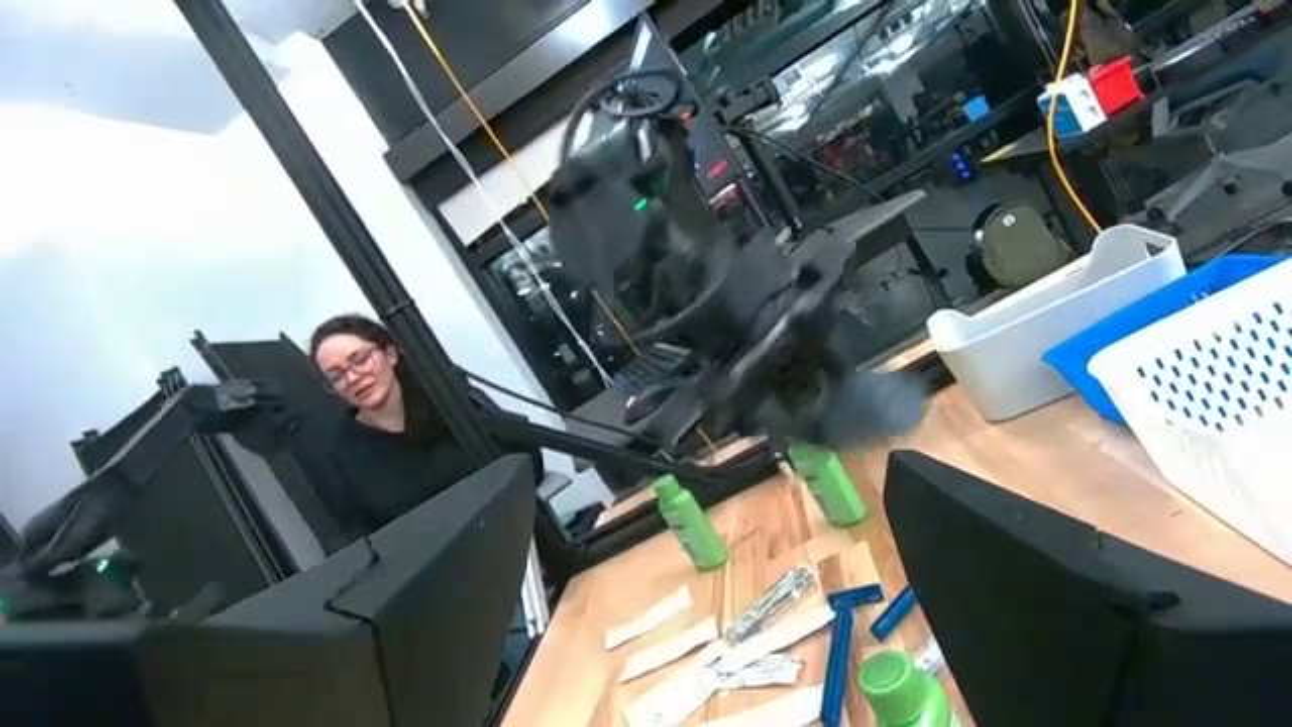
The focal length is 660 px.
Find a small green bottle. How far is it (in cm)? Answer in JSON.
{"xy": [679, 507], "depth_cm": 61.7}
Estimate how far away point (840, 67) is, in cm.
349.3
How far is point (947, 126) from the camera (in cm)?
350.0
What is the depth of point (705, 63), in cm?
354.6
